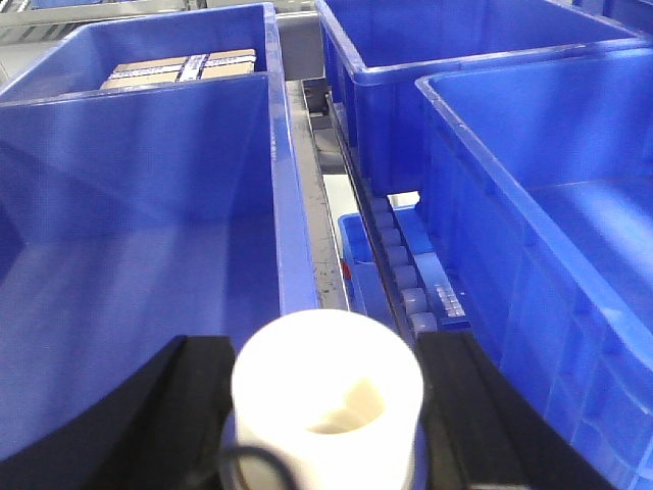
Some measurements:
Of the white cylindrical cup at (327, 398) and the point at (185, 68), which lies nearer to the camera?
the white cylindrical cup

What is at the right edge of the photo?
It is a large, open-topped plastic bin.

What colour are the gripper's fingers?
The gripper's fingers are black.

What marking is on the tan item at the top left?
It has a pale, whitish strip running across it.

